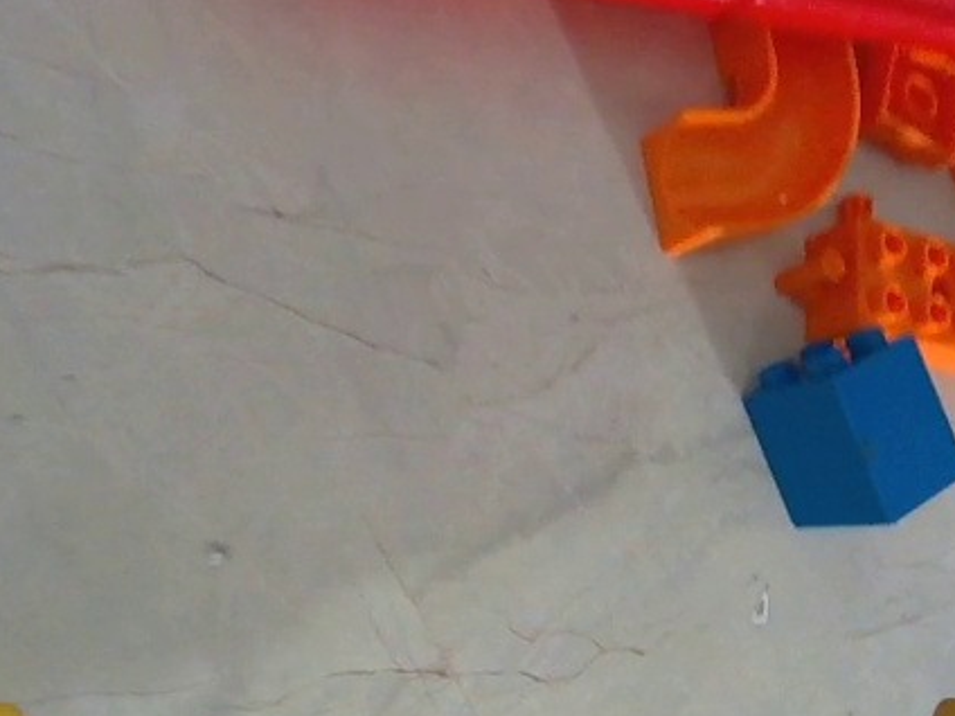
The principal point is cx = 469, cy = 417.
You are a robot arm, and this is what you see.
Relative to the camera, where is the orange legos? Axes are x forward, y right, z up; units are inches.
[9.3, 5.0, 1.2]
